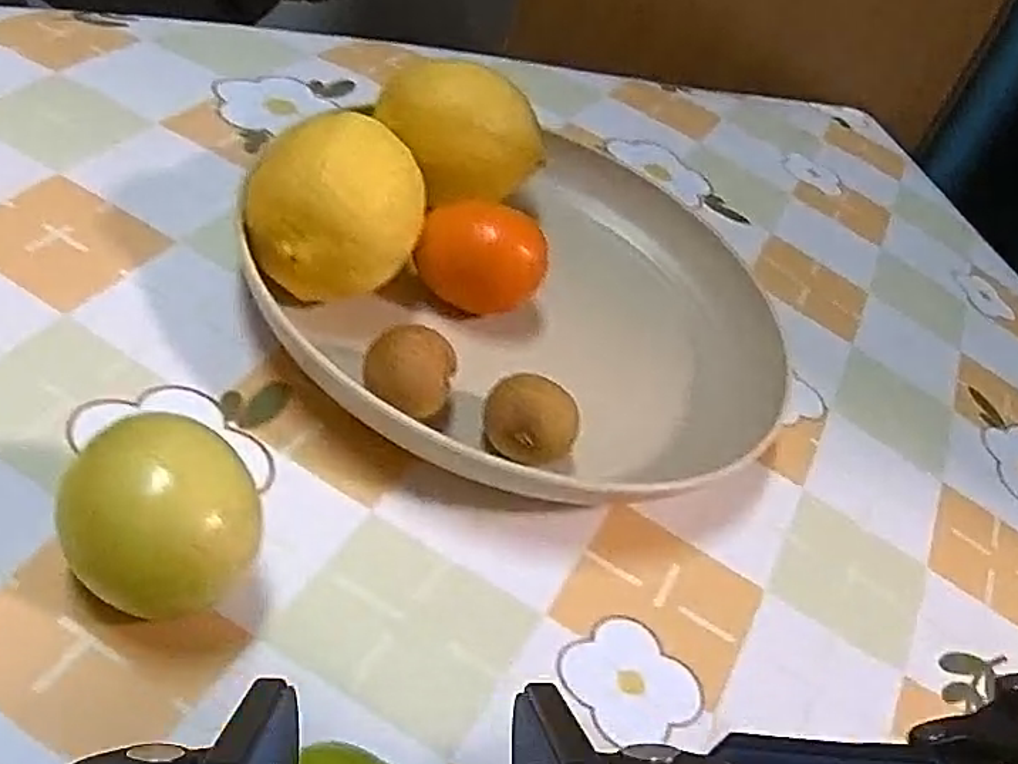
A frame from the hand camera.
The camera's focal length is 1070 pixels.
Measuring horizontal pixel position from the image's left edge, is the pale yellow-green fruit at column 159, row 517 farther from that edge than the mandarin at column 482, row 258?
No.

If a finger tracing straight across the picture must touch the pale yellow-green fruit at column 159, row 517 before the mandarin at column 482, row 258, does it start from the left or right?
Left.

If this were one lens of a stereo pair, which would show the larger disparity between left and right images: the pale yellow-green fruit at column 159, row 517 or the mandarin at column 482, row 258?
The pale yellow-green fruit.

